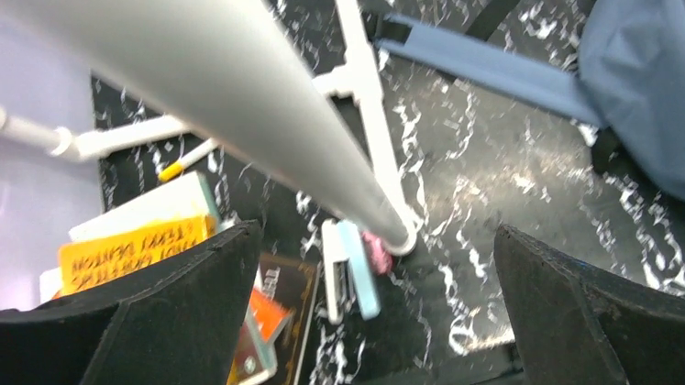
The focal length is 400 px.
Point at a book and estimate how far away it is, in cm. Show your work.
Location: (98, 259)
Edges: (61, 271), (215, 226)
Size in pixels = sqrt((215 - 61)**2 + (271 - 226)**2) = 160 px
True size ~ 13.2 cm
Distance = focal length * true size / size in pixels = 400 * 13.2 / 160 = 33.0 cm
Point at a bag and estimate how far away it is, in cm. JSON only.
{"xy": [673, 84], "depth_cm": 33.4}
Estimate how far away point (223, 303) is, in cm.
11.6
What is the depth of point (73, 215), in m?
0.482
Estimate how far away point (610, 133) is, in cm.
42.2
